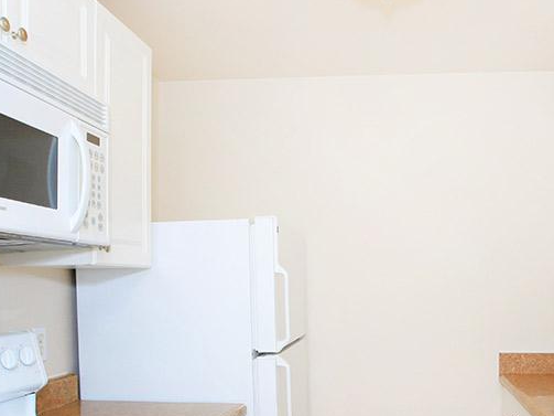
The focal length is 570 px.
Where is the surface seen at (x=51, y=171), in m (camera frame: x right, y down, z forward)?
(-0.54, -0.07, 1.55)

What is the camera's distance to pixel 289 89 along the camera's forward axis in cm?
296

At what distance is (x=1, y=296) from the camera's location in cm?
196

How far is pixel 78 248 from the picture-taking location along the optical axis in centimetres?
177

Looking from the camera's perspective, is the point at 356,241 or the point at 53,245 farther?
the point at 356,241

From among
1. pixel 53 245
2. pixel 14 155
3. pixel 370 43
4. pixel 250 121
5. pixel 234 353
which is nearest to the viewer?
pixel 14 155

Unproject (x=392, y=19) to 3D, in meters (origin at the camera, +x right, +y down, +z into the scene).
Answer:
(0.46, -0.71, 2.28)

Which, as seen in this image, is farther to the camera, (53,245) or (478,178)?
(478,178)

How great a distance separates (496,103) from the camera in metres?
2.72

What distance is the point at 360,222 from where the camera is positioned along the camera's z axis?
2.80 meters

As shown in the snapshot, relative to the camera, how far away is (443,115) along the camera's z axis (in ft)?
9.11

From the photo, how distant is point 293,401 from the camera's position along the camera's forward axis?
2.28 meters

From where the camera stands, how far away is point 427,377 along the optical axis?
261 centimetres

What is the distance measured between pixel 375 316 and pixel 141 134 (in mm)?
1352

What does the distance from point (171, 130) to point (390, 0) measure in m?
1.38

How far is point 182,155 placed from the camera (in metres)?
3.07

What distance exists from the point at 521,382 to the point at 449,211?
2.89ft

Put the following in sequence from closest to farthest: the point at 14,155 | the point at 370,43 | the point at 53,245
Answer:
1. the point at 14,155
2. the point at 53,245
3. the point at 370,43

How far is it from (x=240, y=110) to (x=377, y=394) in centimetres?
156

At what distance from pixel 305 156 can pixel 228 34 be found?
2.22ft

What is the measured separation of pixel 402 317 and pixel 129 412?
4.36ft

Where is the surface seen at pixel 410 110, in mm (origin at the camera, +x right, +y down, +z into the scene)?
(668, -462, 2815)

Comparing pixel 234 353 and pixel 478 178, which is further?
pixel 478 178
